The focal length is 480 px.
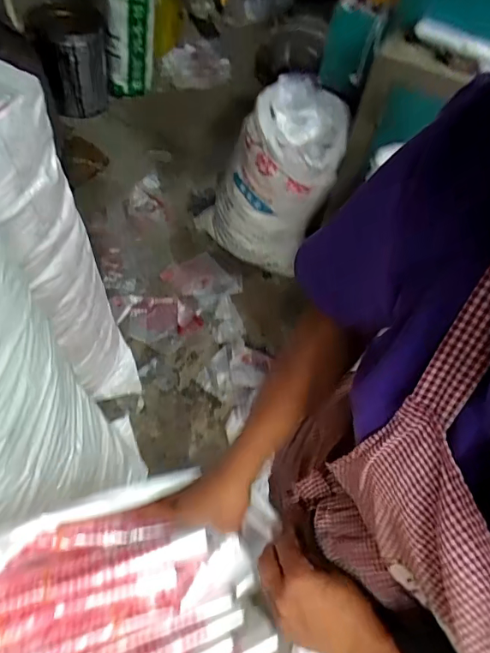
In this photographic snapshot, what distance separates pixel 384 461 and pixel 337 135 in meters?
1.188

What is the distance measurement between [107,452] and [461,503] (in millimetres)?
847

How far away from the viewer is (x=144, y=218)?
5.761ft

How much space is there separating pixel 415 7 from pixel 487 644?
4.409 ft

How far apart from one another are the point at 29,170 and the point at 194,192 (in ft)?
3.315

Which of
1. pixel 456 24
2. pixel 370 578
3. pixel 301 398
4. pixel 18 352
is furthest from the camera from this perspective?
pixel 456 24

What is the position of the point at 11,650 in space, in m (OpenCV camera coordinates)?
(-0.219, 0.304, 0.448)

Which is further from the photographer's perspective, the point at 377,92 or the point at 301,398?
the point at 377,92

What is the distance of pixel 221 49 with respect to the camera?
8.476 ft

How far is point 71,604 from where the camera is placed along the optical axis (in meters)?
0.455

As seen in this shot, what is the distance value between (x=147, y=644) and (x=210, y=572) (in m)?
0.083

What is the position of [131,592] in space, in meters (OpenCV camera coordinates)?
(-0.110, 0.257, 0.463)

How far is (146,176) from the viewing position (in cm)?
179.1

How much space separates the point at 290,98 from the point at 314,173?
293 mm

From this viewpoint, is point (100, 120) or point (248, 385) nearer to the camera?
point (248, 385)

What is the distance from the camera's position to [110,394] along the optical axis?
4.337ft

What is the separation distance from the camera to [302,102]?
4.571 feet

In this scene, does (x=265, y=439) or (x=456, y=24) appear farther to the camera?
(x=456, y=24)

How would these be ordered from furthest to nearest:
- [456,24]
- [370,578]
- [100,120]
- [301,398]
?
1. [100,120]
2. [456,24]
3. [301,398]
4. [370,578]

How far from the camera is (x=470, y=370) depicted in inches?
9.12

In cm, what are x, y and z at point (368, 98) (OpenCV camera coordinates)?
(31.2, -57.3, 120.6)

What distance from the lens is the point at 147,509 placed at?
50.7 centimetres

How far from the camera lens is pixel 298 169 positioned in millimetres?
1239
